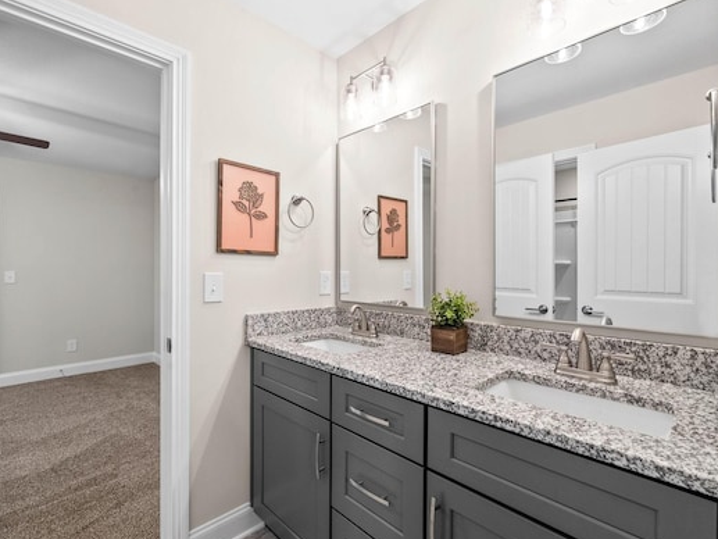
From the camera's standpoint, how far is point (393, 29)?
6.22 feet

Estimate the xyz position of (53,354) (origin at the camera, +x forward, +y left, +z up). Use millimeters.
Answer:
(4094, 3345, -931)

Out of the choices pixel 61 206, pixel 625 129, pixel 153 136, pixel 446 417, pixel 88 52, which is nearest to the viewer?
pixel 446 417

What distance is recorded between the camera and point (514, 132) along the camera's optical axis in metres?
1.47

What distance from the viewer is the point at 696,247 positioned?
3.63 feet

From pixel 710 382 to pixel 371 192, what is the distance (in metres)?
1.49

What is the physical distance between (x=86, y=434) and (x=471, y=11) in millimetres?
3540

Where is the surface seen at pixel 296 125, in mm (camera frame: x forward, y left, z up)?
(1982, 331, 757)

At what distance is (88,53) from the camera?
79.7 inches

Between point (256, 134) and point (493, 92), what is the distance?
108 centimetres

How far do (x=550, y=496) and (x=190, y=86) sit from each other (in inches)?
72.4

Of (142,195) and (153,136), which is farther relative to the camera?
(142,195)

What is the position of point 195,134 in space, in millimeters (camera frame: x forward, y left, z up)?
(1591, 697, 575)

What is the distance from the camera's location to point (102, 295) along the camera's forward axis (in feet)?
14.6

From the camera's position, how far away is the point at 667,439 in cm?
77

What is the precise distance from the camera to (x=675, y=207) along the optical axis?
1134 millimetres

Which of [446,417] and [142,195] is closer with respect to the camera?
[446,417]

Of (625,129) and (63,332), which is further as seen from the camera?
(63,332)

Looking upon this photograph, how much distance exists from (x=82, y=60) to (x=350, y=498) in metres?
2.59

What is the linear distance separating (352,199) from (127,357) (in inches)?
160

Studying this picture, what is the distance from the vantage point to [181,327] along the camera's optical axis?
5.03ft

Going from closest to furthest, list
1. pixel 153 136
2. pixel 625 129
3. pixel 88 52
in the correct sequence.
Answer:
1. pixel 625 129
2. pixel 88 52
3. pixel 153 136

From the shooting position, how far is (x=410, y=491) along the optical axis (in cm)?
107
